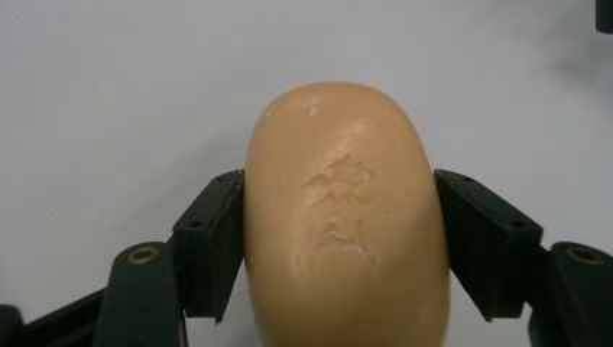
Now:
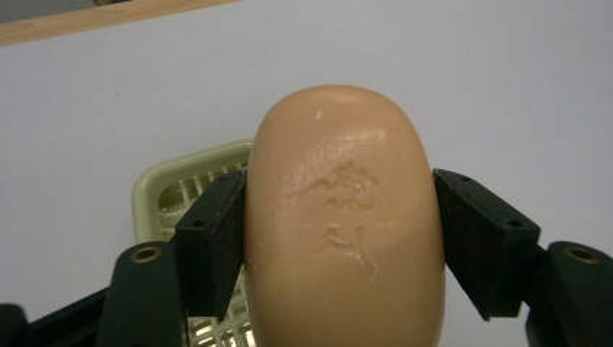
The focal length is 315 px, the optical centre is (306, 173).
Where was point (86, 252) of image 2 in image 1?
out of view
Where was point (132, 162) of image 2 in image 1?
out of view
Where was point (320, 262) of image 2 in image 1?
moved
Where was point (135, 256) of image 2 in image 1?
on the gripper
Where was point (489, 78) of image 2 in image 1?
out of view
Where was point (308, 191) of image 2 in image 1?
moved
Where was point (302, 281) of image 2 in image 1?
moved
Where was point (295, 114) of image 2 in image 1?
moved
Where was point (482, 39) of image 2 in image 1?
out of view
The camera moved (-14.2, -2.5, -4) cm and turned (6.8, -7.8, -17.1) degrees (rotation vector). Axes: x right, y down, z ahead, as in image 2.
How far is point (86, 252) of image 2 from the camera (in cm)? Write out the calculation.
Match in image 1: out of view, so can't triangulate
Depth: about 18.5 cm
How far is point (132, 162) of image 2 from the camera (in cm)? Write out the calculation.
Match in image 1: out of view, so can't triangulate
Depth: about 21.7 cm
